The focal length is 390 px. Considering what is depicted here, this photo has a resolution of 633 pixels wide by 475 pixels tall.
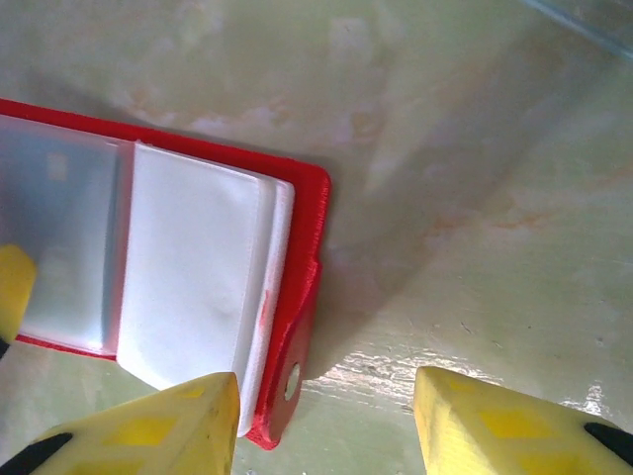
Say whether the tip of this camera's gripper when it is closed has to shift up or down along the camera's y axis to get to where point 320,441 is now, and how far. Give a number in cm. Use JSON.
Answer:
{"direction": "down", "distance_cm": 3.8}

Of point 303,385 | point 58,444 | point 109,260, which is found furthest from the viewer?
point 109,260

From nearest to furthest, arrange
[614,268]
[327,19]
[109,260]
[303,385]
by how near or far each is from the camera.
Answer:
[614,268] → [327,19] → [303,385] → [109,260]

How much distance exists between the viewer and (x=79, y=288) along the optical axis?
6.50 inches

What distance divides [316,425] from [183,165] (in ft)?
0.34

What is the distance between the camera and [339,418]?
0.14 m

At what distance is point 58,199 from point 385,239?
5.31 inches

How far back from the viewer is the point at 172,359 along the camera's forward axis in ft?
0.50

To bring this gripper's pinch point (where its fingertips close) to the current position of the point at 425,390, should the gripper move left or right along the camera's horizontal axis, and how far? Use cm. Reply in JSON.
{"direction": "right", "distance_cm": 2.2}

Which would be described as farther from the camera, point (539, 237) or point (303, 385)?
point (303, 385)

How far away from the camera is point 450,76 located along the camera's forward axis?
10.6 cm

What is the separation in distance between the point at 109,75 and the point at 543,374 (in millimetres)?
192

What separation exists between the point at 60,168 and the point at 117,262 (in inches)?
1.74

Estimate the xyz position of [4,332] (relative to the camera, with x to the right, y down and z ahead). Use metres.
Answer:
(-0.113, 0.034, 0.136)

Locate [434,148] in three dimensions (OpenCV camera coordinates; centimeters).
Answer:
(3.3, -2.6, 11.0)

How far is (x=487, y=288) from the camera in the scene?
109 millimetres

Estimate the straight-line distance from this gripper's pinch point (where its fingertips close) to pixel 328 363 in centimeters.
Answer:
4.1

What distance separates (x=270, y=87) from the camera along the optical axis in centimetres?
12.9

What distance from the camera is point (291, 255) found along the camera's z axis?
131 mm

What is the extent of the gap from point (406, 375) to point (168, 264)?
9.5cm

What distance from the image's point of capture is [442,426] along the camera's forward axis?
0.07m

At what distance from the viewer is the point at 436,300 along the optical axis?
115mm

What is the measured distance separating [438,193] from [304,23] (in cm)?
6.9

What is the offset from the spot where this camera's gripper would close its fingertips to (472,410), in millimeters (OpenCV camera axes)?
(26, -5, -24)

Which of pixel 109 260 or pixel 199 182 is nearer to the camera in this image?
pixel 199 182

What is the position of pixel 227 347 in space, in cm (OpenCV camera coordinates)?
(-3.3, 4.0, 13.9)
